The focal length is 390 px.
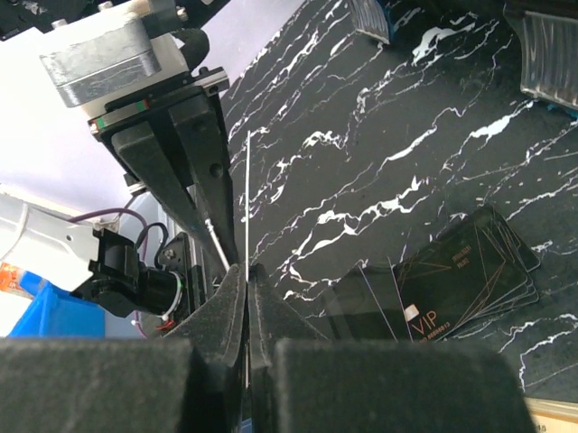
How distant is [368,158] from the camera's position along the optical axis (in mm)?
390

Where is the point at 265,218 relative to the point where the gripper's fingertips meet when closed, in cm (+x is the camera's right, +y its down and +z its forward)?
(-1.3, -1.8, 32.1)

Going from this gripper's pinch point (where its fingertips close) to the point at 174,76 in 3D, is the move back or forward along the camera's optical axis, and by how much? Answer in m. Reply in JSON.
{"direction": "forward", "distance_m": 0.048}

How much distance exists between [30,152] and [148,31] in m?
0.65

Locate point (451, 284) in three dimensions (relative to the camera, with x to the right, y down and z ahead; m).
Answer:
(0.113, 0.048, 0.286)

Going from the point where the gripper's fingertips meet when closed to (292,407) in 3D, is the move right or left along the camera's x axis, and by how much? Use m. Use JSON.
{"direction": "right", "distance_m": 0.016}

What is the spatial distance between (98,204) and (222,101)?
0.36 metres

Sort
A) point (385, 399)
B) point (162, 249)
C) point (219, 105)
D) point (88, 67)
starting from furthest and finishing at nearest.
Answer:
point (162, 249)
point (219, 105)
point (88, 67)
point (385, 399)

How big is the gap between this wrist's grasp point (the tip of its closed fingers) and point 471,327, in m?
0.20

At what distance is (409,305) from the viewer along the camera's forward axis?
0.30m

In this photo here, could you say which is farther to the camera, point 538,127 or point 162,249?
point 162,249

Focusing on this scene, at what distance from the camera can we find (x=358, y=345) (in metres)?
0.03

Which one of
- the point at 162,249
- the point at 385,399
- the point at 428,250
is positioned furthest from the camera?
the point at 162,249

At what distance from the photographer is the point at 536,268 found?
0.26 meters

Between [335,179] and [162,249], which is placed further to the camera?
[162,249]

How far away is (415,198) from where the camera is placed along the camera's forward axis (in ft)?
1.11

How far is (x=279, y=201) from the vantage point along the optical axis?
462 mm

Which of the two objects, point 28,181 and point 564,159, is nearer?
point 564,159

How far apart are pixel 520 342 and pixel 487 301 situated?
0.096ft

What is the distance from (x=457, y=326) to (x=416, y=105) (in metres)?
0.20

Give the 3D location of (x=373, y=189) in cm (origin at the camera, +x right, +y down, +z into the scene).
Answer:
(7.7, -2.5, 37.3)

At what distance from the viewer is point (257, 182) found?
19.95 inches

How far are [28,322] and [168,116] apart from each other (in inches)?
27.04

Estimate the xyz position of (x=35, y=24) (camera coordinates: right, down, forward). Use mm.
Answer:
(-148, -112, 215)

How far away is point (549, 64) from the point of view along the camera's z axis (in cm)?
26.5

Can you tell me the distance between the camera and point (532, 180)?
0.924 ft

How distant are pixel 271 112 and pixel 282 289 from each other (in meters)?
0.26
